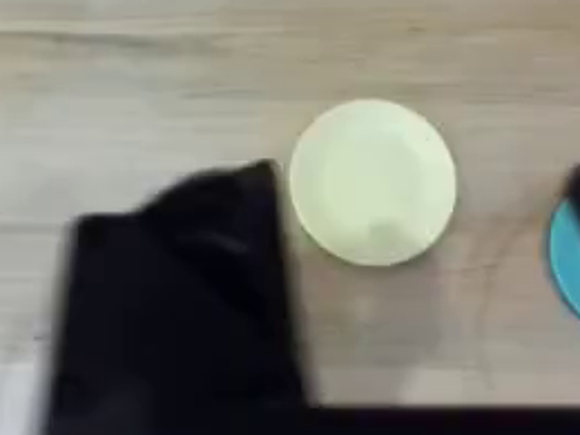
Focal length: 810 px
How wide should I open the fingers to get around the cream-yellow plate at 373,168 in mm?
113 millimetres

